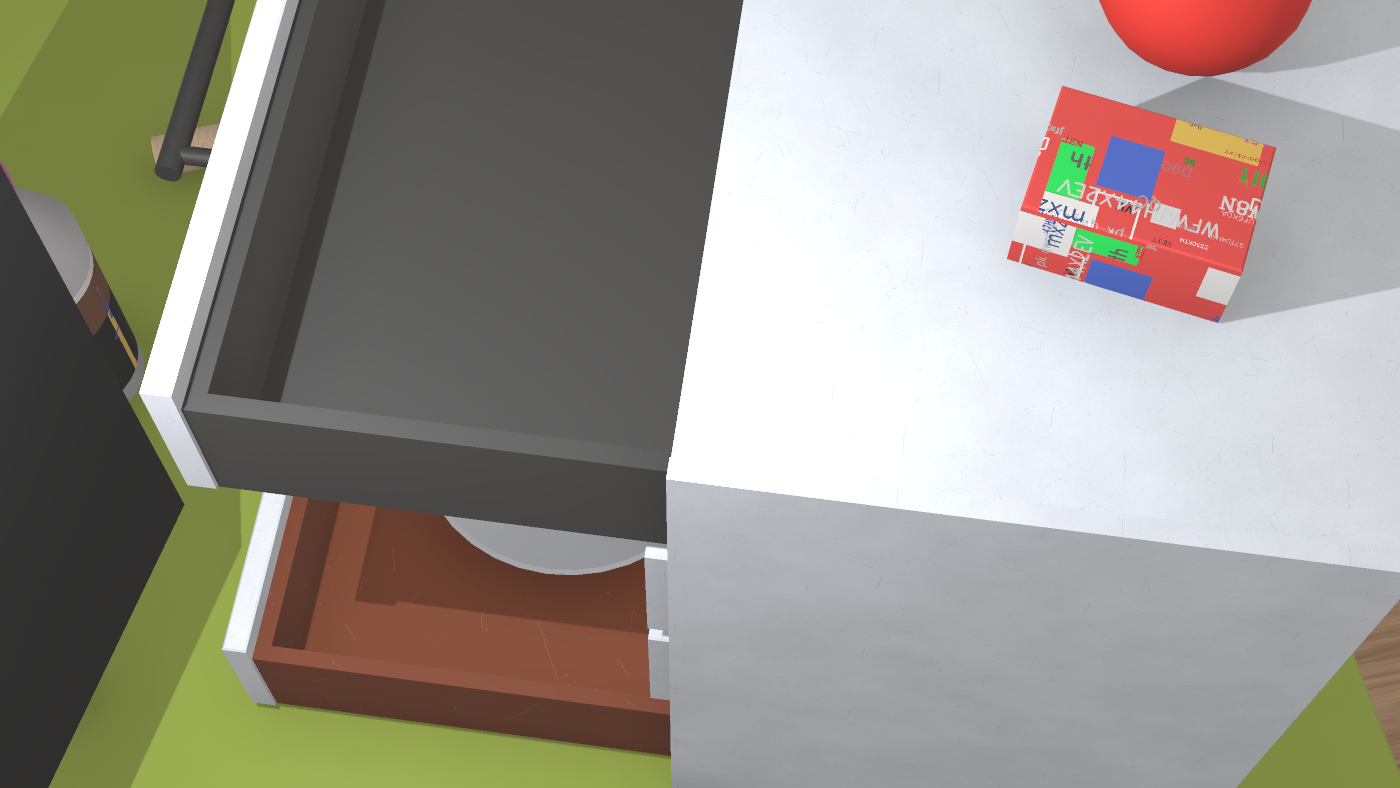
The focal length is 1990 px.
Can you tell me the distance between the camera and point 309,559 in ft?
3.445

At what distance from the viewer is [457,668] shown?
41.63 inches

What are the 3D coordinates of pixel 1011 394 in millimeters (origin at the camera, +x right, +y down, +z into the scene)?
(112, 0, 716)

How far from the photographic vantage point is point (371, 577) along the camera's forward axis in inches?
42.55

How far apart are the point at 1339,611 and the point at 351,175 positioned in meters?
0.445

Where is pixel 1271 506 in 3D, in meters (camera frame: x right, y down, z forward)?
(0.200, 0.039, 0.696)

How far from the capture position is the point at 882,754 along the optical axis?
94.0 cm

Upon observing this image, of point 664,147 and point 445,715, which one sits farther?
point 445,715

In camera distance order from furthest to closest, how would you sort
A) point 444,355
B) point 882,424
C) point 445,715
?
point 445,715, point 444,355, point 882,424

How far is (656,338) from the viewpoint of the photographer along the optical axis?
2.719 ft

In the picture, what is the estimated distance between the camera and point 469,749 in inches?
41.31

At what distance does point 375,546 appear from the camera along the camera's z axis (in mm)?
1089

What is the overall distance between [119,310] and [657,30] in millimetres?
384

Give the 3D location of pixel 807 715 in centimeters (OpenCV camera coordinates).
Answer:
(4.9, 14.6, 90.4)

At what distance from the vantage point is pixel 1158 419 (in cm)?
71.1

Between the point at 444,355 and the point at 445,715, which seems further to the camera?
the point at 445,715

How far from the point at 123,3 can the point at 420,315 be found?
1.811ft

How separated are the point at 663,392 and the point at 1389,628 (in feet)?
3.656

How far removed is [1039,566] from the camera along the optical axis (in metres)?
0.721

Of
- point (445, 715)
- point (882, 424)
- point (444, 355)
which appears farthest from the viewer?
point (445, 715)

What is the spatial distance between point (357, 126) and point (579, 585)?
31.2cm

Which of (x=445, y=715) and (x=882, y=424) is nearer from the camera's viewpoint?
(x=882, y=424)

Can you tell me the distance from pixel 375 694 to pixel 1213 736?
0.418m
